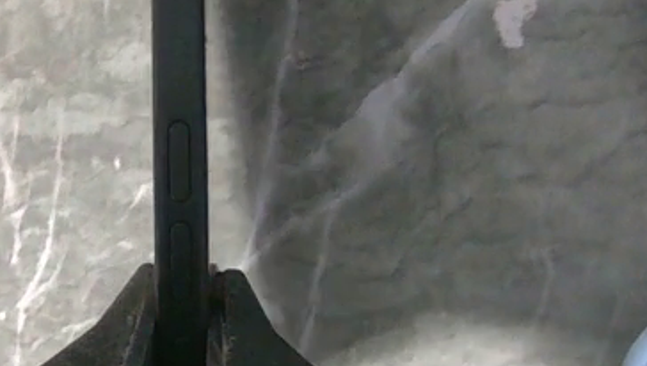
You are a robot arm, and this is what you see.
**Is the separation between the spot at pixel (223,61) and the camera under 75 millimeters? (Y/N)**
N

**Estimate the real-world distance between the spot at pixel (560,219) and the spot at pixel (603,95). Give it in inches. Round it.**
~1 inch

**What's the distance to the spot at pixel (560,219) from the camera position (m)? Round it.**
~0.14 meters

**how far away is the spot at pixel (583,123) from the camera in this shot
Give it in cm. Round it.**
~14 centimeters

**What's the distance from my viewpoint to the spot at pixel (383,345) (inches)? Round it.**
~7 inches

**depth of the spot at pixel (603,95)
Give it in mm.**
~135 millimeters

